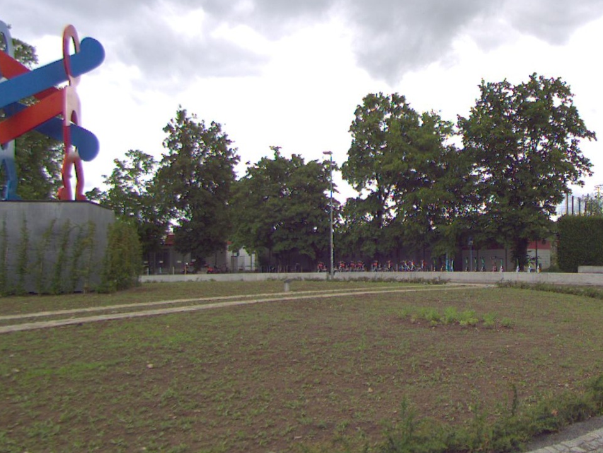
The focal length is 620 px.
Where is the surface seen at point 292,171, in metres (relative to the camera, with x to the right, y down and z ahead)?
(-0.72, -4.93, 58.82)

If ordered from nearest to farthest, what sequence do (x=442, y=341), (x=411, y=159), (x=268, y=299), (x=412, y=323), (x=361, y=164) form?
(x=442, y=341)
(x=412, y=323)
(x=268, y=299)
(x=411, y=159)
(x=361, y=164)

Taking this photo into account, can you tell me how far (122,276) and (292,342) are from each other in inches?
451

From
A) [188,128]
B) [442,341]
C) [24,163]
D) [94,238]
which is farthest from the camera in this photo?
[188,128]

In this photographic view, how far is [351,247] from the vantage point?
180 feet

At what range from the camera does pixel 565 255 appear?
42001 mm

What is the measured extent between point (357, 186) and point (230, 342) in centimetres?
4452

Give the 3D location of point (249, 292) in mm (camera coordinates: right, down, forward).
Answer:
(-1224, 1541, 15375)

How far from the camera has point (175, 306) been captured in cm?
1157

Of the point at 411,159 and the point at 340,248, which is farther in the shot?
the point at 340,248

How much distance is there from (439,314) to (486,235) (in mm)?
36564

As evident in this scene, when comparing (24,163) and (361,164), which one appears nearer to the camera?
(361,164)

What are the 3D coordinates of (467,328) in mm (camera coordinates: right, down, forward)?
(2678, 1573, 9702)

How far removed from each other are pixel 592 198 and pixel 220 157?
36906 millimetres

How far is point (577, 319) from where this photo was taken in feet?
36.7

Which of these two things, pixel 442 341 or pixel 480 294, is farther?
pixel 480 294

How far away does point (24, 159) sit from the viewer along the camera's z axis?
196ft

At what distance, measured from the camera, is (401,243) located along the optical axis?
53.4 meters

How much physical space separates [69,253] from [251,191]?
40222 mm

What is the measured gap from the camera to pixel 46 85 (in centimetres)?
1944

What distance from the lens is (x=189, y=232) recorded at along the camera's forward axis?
6505 cm

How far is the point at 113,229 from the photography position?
17.5 meters

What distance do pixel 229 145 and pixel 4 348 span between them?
59515mm
